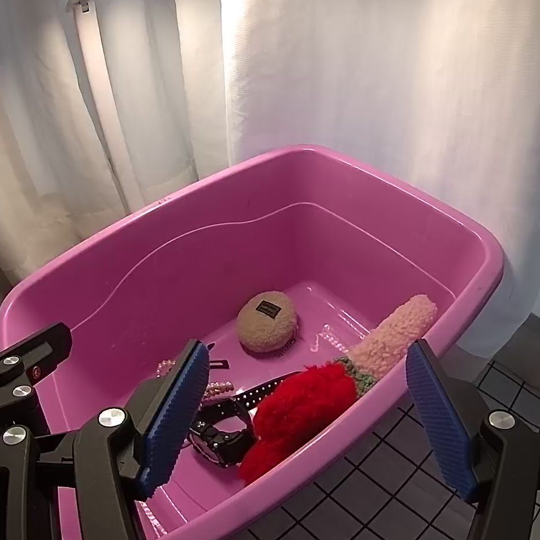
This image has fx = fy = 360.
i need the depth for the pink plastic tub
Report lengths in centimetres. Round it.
Its depth is about 39 cm.
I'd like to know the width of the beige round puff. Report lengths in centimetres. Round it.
It measures about 7 cm.
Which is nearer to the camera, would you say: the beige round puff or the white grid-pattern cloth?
The nearer one is the white grid-pattern cloth.
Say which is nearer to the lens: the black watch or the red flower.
It looks like the red flower is nearer.
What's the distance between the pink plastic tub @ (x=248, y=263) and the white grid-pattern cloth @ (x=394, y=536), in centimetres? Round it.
About 32 cm, straight-line.
